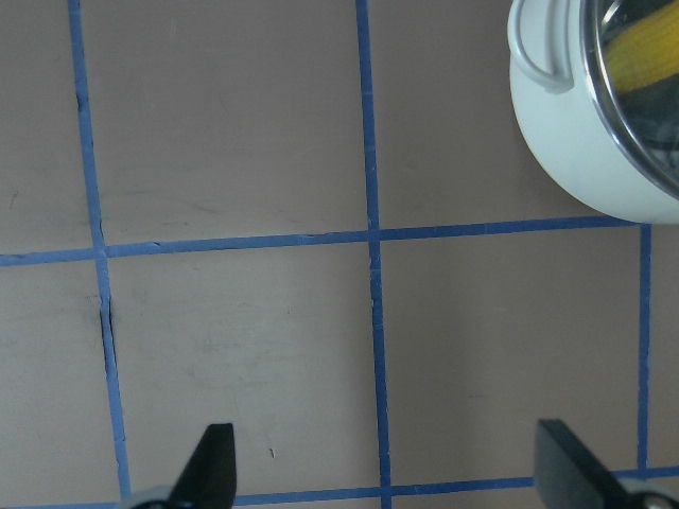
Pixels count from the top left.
the pot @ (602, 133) camera depth = 29 centimeters
jaws-to-corn translation = Right: 19 centimeters, then up: 17 centimeters, then forward: 19 centimeters
forward gap from the fingertips along the tool axis to the lid = 20 centimeters
